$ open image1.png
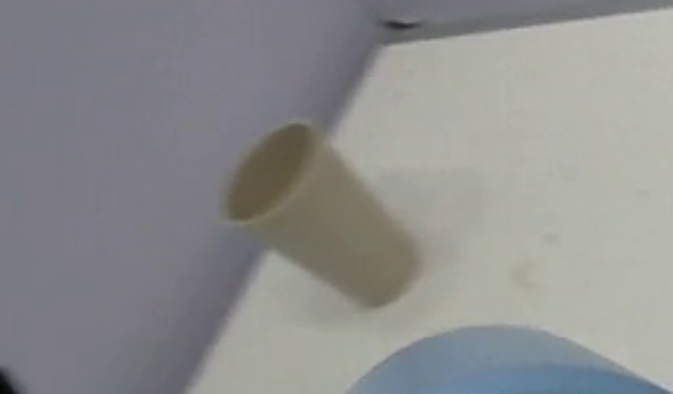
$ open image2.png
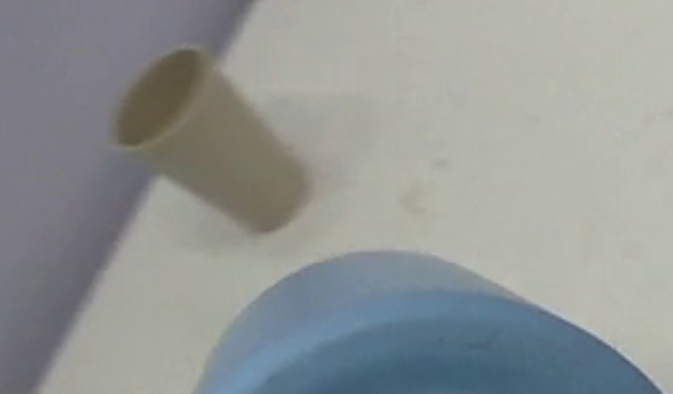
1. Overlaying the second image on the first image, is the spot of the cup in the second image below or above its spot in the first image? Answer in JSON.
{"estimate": "above"}
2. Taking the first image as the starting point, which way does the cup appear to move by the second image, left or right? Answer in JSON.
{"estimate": "left"}
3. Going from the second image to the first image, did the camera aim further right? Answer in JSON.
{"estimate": "no"}
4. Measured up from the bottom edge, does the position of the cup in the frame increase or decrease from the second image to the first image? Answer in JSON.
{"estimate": "decrease"}
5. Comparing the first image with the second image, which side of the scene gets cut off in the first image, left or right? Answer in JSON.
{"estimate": "right"}
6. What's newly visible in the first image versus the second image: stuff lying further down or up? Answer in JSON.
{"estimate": "up"}
